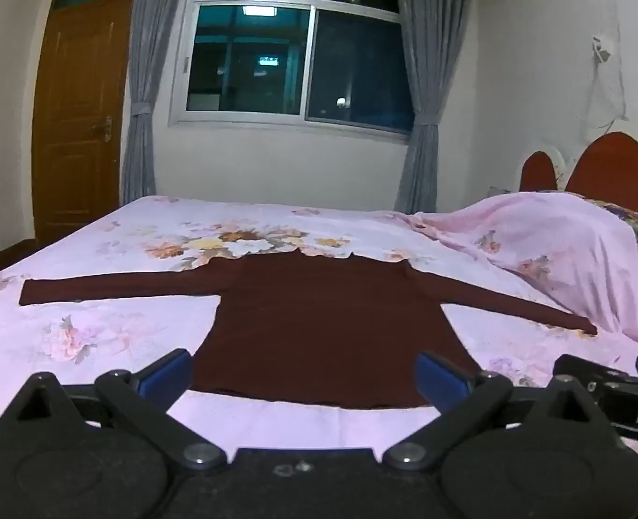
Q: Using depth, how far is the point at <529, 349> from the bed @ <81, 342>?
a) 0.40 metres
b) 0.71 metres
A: b
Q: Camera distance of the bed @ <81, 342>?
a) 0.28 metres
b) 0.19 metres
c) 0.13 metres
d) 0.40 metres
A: d
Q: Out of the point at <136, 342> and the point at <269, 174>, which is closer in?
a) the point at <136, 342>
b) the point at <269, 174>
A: a
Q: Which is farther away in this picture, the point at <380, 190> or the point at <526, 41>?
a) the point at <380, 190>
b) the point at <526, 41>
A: a
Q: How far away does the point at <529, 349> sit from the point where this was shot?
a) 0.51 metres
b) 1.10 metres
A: a
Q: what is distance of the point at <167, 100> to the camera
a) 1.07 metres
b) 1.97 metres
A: b
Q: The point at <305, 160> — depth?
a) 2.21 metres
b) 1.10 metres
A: a
